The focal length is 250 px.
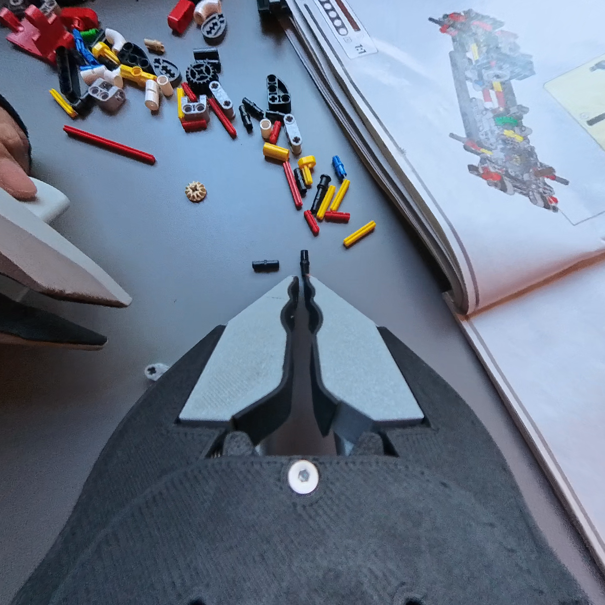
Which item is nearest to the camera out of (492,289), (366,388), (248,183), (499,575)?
(499,575)

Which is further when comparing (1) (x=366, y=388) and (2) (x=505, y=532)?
(1) (x=366, y=388)

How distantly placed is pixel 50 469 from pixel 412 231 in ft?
0.805

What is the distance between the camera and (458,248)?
0.130 meters

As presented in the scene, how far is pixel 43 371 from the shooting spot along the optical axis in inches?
5.66

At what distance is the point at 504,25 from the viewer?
6.87 inches

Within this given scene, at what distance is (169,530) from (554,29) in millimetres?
321

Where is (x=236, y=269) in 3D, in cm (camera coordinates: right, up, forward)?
(-4.1, 2.0, 15.5)

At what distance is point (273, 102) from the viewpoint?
171 millimetres

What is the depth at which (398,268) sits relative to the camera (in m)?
0.156

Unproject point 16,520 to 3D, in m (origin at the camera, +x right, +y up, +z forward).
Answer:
(-0.147, -0.113, 0.131)

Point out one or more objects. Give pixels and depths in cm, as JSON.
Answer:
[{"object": "grey table", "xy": [164, 294], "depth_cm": 15.2}, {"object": "long red axle", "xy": [109, 144], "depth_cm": 16.4}, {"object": "small black pin", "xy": [304, 262], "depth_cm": 15.2}, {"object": "open instruction booklet", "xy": [491, 164], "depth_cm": 14.9}, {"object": "tan gear", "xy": [195, 191], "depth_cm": 16.0}]

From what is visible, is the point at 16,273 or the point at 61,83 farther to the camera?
the point at 61,83

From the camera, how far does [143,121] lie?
0.172 meters

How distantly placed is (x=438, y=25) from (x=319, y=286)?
209 millimetres

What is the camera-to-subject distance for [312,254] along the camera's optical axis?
0.517ft

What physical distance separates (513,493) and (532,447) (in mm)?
126

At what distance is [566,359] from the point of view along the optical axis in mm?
143
